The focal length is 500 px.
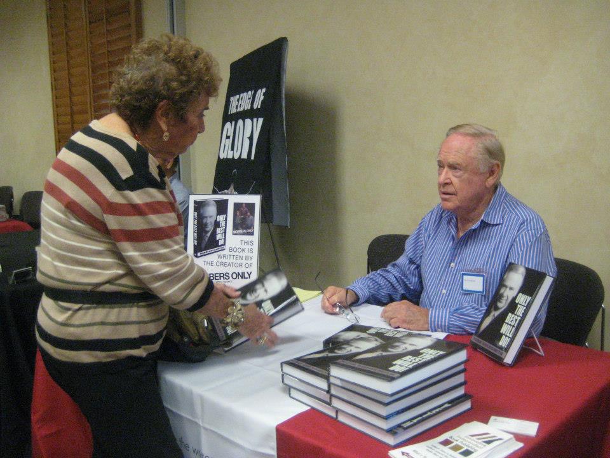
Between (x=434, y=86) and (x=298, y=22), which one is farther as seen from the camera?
(x=298, y=22)

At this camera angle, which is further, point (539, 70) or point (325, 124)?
point (325, 124)

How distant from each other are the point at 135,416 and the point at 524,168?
2.15 meters

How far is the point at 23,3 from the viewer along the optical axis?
6.23 meters

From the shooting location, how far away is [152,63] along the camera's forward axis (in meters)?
1.19

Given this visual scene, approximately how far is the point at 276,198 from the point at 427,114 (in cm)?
106

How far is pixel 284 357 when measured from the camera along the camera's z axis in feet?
4.67

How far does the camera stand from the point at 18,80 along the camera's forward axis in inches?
260

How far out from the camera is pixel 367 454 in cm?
93

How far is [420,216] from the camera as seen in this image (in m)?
2.96

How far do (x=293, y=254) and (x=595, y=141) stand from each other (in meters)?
2.19

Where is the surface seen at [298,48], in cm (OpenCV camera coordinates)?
(-5, -128, 353)

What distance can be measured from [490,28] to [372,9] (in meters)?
0.80

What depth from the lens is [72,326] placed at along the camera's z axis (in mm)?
1127

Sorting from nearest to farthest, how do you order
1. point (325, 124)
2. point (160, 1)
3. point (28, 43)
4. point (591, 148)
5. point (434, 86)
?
point (591, 148) < point (434, 86) < point (325, 124) < point (160, 1) < point (28, 43)

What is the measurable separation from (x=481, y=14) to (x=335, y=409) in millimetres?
2293

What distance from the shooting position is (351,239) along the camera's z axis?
339 centimetres

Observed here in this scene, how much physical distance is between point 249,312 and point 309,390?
300mm

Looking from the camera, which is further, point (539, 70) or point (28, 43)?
point (28, 43)

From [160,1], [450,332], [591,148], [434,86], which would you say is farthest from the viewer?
[160,1]

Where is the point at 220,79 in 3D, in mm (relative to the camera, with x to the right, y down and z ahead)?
(-230, -408, 1354)

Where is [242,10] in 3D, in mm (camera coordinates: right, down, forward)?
(-493, -1718, 3910)

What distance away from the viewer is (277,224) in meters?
3.23
